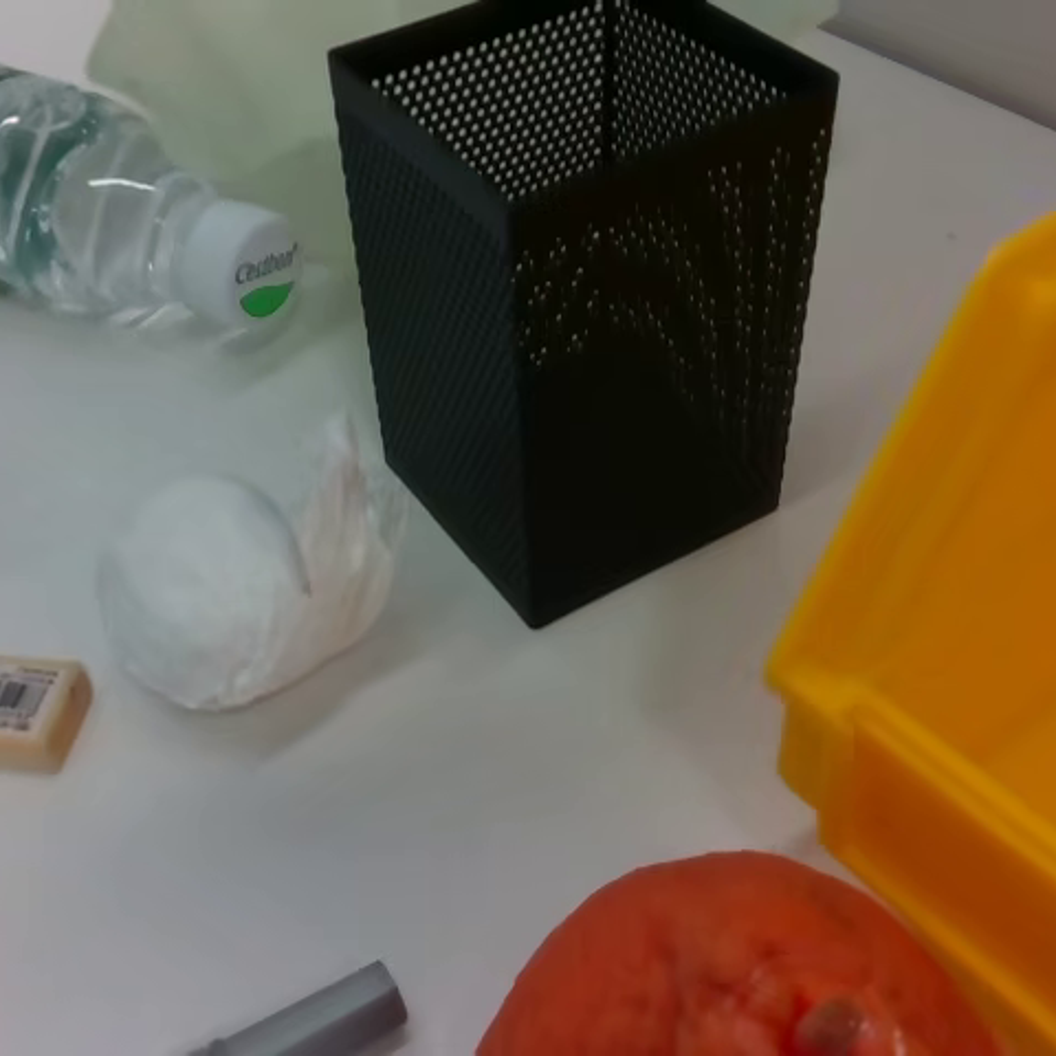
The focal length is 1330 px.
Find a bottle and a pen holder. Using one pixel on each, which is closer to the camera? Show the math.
Bottle: at (25, 177), depth ~ 36.4 cm
Pen holder: at (588, 181), depth ~ 22.8 cm
Comparison: 22.8 < 36.4
Closer: pen holder
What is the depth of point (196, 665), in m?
0.27
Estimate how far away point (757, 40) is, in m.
0.26
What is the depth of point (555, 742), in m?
0.28
